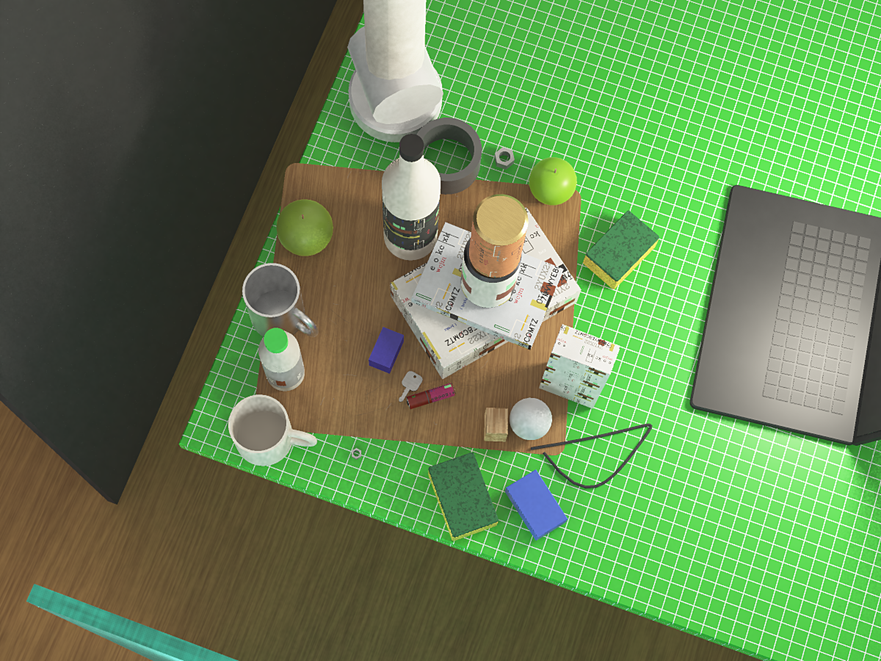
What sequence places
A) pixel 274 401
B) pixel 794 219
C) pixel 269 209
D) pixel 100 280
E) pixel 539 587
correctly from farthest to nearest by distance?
pixel 269 209 → pixel 539 587 → pixel 100 280 → pixel 794 219 → pixel 274 401

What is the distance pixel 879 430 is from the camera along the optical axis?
188.1cm

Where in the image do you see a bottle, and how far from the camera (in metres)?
(410, 201), 1.822 metres

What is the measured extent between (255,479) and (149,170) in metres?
0.78

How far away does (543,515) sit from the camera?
1.88 metres

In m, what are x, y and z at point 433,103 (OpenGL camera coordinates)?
(-0.010, 0.318, -2.002)

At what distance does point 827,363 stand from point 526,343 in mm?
424

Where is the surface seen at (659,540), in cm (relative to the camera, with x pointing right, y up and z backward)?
(29.1, -27.9, -190.1)

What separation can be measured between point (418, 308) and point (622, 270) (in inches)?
11.37

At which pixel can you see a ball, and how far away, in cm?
(530, 419), 188.9 cm

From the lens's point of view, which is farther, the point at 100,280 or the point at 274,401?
the point at 100,280

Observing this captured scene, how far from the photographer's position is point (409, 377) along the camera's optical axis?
6.418ft

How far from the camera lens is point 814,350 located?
6.470 ft

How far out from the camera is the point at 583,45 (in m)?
2.12

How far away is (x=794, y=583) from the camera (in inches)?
74.36

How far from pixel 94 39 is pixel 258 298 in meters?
0.41

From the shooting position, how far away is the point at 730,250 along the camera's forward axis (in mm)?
2014

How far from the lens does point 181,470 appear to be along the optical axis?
283.7cm

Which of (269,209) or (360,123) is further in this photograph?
(269,209)
